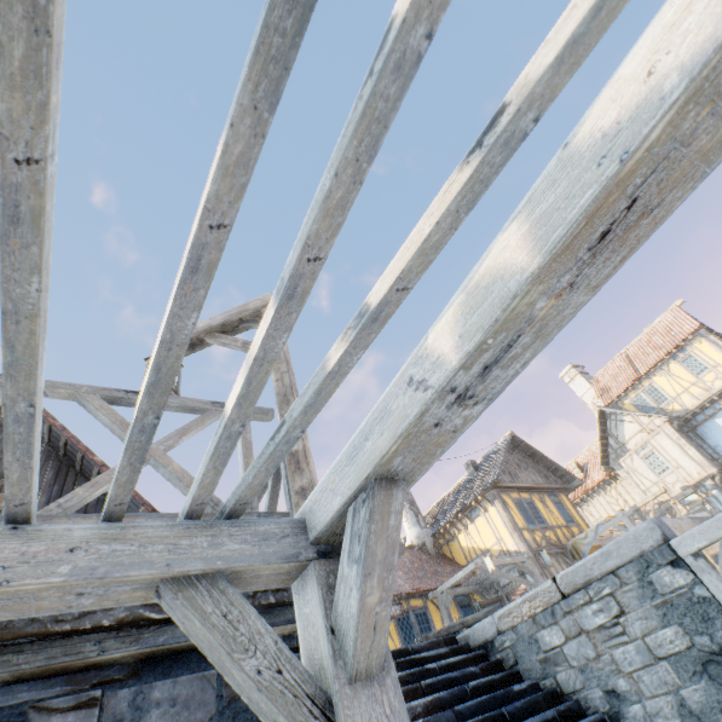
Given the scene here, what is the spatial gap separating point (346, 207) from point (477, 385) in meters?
0.69

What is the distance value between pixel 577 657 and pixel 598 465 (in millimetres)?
25197

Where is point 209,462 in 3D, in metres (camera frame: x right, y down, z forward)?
(-0.52, 0.35, 1.33)

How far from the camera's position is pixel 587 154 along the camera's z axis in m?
0.90

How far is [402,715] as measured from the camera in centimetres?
139

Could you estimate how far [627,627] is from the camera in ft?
16.1

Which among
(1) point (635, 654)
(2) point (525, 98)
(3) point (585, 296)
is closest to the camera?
(2) point (525, 98)

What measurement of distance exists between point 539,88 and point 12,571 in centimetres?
192

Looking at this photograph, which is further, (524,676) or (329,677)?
(524,676)

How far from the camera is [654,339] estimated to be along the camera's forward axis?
2445 cm

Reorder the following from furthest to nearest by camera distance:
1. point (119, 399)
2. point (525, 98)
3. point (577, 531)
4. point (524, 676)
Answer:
1. point (577, 531)
2. point (524, 676)
3. point (119, 399)
4. point (525, 98)

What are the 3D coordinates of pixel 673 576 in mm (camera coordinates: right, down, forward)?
(3667, 2525, 4604)

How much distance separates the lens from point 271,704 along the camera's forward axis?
128 centimetres

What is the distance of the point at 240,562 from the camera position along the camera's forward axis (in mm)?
1513

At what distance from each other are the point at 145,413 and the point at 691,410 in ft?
90.5

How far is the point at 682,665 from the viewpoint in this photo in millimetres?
4401

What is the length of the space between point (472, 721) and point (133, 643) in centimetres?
471

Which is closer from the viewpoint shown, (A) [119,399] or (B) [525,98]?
(B) [525,98]

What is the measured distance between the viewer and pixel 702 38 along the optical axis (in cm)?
74

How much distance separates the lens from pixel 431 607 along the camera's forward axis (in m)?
15.8

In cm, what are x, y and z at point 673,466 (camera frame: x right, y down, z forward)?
(1695, 569, 2122)

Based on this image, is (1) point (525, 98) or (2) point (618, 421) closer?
(1) point (525, 98)

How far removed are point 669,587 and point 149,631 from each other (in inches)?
219
